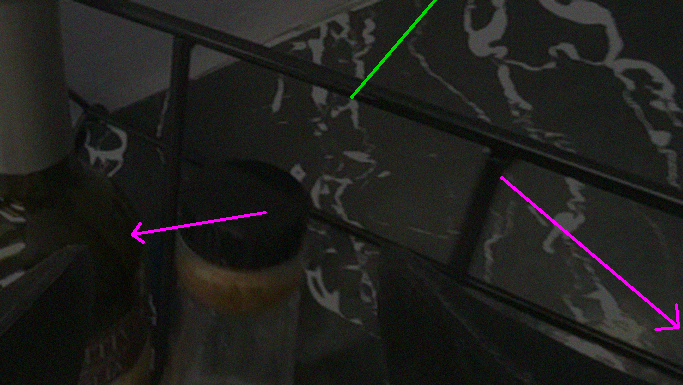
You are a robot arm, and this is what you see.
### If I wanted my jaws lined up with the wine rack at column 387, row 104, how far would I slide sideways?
3.5 cm right

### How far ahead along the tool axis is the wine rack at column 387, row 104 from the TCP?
~3.5 cm

